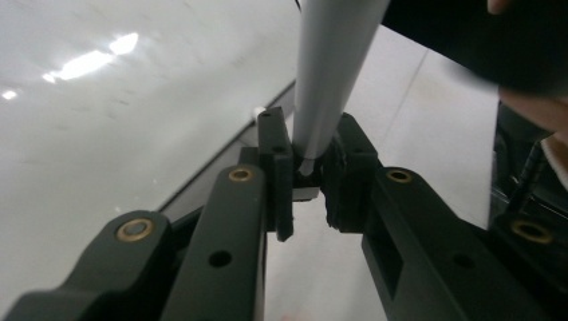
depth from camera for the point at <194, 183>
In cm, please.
Roughly 19.6cm from the viewpoint.
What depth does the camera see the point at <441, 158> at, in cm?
It's about 27.7cm away.
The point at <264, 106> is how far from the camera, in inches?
Estimated at 8.4in.
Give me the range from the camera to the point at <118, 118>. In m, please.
It's roughly 0.139m from the lens.
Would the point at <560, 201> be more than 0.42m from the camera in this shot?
yes
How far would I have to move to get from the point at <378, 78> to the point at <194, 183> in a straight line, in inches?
That's roughly 9.6in.
